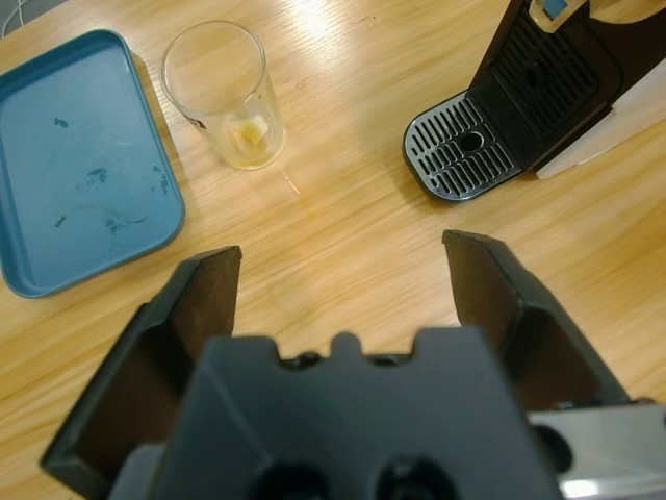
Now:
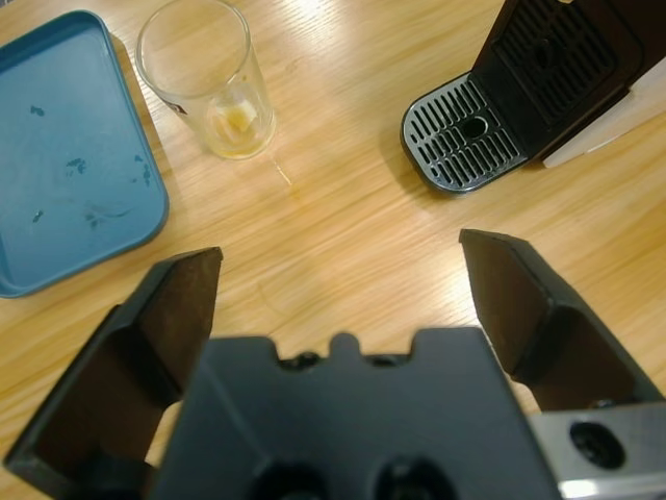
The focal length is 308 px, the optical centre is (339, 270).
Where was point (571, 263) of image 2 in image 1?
[564, 268]
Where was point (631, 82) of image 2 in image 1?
[612, 101]
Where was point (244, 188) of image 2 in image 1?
[255, 196]
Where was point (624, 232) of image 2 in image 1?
[615, 240]
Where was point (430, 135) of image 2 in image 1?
[430, 149]
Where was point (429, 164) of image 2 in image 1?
[429, 175]
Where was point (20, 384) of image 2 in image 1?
[38, 381]
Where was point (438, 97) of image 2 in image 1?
[437, 113]
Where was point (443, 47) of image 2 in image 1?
[443, 66]
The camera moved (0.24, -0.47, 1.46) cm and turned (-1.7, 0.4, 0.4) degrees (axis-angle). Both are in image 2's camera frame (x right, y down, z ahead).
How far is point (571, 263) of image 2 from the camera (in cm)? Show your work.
Same point in image 1: (564, 268)
Lens distortion: small
With the camera's turn undone = (564, 268) rotated by (1.7, -0.4, -0.4) degrees = (561, 257)
Parallax in x = 561 − 571 = -10 px
Pixels from centre = 561 − 339 = 222 px
Depth = (focal length × move right − pixels from centre × move ahead) / parallax = (308 × 0.24 − 222 × 1.46) / (-10) = (73.92 − 324.12) / (-10) = -250.2 / (-10) = 25.0 cm
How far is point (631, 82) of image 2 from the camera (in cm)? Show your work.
Same point in image 1: (612, 101)
Lens distortion: too large to triangulate
Depth ≈ 14.3 cm
